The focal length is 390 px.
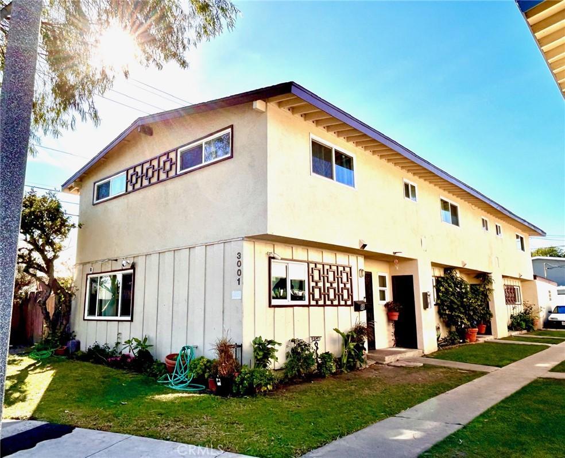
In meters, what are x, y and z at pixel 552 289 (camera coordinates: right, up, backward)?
(17.81, -4.02, -25.73)

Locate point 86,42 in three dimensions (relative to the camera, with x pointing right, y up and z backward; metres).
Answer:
(-3.67, 3.50, -7.31)

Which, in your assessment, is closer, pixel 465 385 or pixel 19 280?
pixel 465 385

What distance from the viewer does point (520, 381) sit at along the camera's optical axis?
7785mm

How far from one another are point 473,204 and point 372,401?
12.6m

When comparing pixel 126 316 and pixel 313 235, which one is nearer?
pixel 313 235

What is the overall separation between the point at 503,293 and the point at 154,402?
660 inches

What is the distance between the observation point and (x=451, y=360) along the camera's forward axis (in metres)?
10.6

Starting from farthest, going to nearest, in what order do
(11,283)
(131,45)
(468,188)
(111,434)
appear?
1. (468,188)
2. (131,45)
3. (111,434)
4. (11,283)

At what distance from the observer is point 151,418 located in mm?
5195

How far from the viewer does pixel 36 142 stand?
8.95 metres

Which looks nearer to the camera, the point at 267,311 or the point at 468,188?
the point at 267,311

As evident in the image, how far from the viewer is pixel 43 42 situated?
281 inches

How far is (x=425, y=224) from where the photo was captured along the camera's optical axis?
12664mm

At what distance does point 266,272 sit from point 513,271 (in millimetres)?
16541

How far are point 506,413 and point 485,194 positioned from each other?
11.9 m

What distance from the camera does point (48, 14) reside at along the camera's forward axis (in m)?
6.91

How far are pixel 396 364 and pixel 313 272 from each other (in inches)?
136

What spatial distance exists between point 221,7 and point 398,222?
23.6 feet

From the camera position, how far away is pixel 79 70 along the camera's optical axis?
7656mm

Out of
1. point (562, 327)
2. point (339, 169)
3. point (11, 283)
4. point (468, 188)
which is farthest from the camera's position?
point (562, 327)

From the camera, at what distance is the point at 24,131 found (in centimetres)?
292

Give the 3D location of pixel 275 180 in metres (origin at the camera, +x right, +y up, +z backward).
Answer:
(-0.13, 0.94, -7.54)
